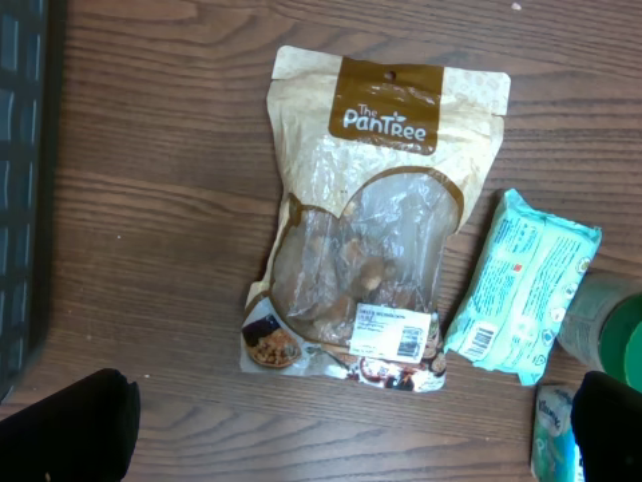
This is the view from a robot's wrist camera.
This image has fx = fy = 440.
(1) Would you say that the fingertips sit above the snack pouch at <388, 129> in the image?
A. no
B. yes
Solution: A.
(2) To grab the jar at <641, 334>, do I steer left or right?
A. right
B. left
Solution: A.
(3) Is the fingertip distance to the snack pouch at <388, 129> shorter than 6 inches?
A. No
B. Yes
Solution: A.
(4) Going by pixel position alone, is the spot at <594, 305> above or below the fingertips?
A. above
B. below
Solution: A.
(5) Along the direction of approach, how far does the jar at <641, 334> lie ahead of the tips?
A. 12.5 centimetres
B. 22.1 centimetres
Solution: A.
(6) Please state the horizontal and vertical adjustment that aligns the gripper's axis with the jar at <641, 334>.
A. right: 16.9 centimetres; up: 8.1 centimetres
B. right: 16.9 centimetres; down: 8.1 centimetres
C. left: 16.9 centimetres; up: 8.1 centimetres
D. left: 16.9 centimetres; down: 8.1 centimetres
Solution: B.
